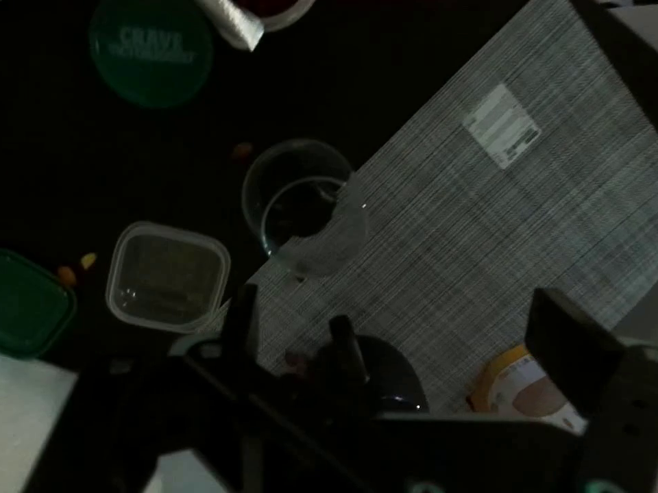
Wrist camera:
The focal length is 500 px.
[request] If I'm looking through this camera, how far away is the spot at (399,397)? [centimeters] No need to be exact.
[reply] Approx. 39 cm
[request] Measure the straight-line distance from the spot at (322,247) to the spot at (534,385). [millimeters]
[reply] Approx. 240 mm
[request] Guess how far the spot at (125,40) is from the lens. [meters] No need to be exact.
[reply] Approx. 0.35 m
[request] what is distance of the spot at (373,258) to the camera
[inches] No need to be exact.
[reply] Approx. 18 in
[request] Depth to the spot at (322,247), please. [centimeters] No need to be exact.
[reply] Approx. 45 cm
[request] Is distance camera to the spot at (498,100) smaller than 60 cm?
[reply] Yep
